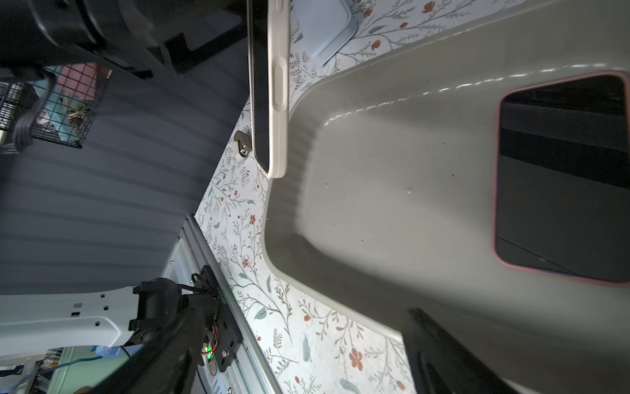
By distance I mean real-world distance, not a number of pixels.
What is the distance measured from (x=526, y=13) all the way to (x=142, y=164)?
66.5 centimetres

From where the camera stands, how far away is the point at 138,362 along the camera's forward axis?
0.198ft

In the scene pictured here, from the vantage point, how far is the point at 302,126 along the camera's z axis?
0.342 m

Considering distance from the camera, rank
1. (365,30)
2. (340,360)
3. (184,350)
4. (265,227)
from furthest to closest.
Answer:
(365,30) → (265,227) → (340,360) → (184,350)

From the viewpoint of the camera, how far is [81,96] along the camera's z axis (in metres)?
0.341

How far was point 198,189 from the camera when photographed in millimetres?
625

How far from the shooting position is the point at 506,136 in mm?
204

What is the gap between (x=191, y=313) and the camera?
8.5 cm

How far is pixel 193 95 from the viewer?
0.540 meters

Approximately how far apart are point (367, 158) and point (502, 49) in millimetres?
157

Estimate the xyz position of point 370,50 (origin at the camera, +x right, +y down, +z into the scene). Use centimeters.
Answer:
(10.4, -21.1, 35.0)

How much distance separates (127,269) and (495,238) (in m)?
0.771

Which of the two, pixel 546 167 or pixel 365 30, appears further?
pixel 365 30

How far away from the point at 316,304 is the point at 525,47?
0.324m

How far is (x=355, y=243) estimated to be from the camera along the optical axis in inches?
11.04

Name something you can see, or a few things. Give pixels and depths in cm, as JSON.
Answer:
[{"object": "pink-cased phone", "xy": [562, 176], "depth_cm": 17.4}]

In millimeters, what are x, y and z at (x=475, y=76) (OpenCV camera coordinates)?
(169, -108, 219)

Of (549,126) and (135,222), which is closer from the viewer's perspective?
(549,126)
